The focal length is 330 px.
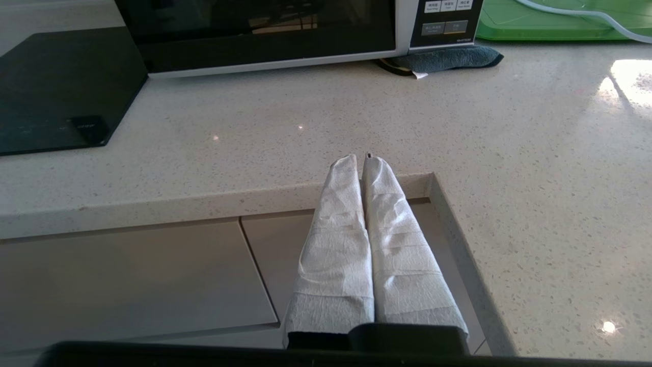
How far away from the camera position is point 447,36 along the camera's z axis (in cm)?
47.9

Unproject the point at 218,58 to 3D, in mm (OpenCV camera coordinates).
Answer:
(-159, -181, 468)

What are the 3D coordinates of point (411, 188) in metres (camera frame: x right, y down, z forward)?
(0.091, 0.005, 0.357)

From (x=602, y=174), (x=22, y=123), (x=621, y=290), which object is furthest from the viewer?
(x=22, y=123)

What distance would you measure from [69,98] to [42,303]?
30.3 cm

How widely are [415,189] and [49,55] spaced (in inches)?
27.52

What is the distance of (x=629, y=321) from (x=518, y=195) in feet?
0.41

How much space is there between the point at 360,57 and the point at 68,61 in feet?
1.71

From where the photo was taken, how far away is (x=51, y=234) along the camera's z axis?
36.9cm

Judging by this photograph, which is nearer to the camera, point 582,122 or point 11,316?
point 582,122

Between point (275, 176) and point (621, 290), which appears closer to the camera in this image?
point (621, 290)

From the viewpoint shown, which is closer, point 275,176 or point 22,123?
point 275,176

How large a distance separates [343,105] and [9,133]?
0.45 metres

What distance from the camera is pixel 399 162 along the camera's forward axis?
1.166 feet

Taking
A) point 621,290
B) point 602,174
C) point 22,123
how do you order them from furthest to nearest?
point 22,123, point 602,174, point 621,290

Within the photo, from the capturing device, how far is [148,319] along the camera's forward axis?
0.53 m

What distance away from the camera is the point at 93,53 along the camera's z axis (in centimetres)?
59.4

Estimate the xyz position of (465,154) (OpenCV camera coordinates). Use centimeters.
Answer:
(15.1, -3.2, 35.8)

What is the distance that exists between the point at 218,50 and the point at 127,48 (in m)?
0.27

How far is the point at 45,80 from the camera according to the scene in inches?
20.86

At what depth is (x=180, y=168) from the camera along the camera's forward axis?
37.5cm

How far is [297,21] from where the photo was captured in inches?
17.66

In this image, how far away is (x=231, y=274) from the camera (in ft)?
1.55
